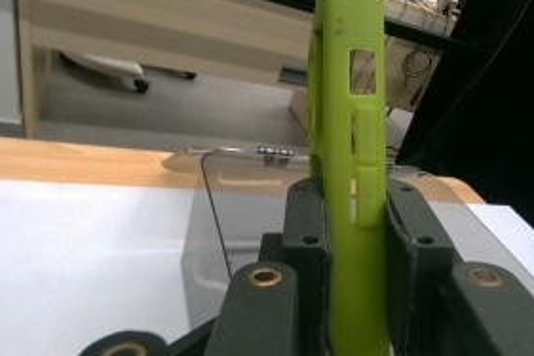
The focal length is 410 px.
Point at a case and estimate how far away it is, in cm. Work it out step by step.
Location: (348, 160)
Edge pixels: (322, 189), (387, 188)
Size in the image = √((387 - 322)² + (189 - 188)²) = 65 px
Physical size ≈ 1.5 cm
Distance = focal length × physical size / size in the image = 410 × 1.5 / 65 = 9.5 cm
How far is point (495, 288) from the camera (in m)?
0.068
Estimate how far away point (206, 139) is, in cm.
172.3
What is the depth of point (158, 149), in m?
1.549
